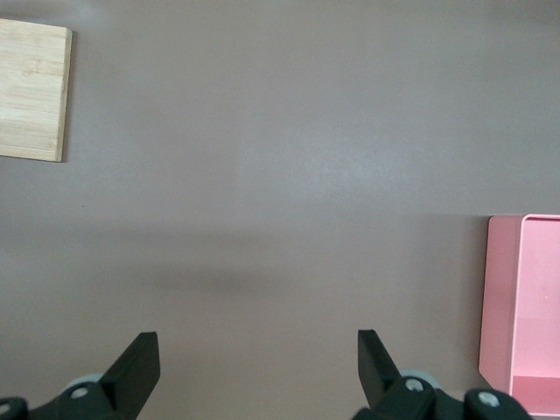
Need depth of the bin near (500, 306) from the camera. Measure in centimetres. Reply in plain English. It's roughly 56.5 centimeters from the lens.
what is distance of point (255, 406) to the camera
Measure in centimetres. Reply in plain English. About 63.8 centimeters from the camera.
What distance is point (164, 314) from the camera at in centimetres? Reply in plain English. The depth is 63.1 centimeters.
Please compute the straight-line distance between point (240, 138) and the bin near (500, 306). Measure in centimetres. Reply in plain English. The distance is about 53.4 centimeters.
